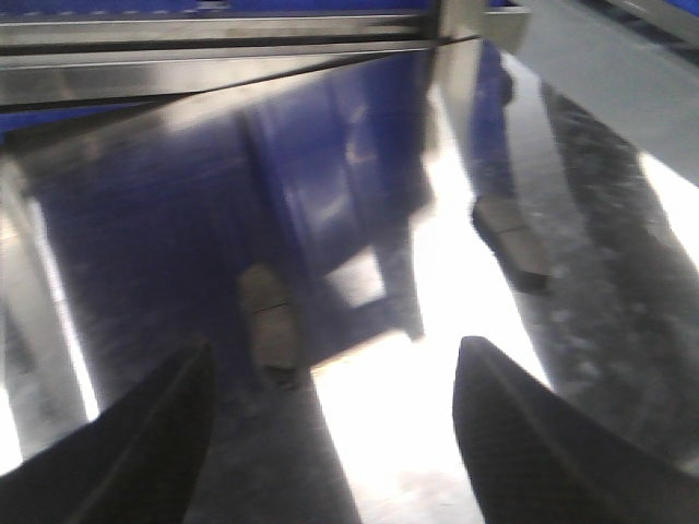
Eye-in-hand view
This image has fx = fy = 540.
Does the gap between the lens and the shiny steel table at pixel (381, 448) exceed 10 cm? yes
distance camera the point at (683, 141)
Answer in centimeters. about 214.0 cm
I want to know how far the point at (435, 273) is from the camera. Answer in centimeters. about 44.3 cm
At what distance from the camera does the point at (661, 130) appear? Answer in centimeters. about 218.6 cm
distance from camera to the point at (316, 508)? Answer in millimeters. about 314 mm
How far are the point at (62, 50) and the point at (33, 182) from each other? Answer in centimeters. about 16.8 cm
